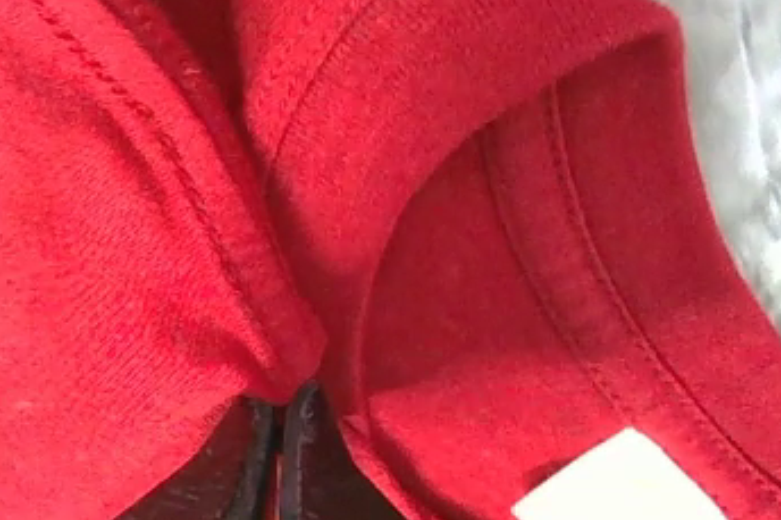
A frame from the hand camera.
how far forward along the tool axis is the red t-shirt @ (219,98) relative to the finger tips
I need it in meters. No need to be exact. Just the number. 0.02
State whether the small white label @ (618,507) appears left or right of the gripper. right
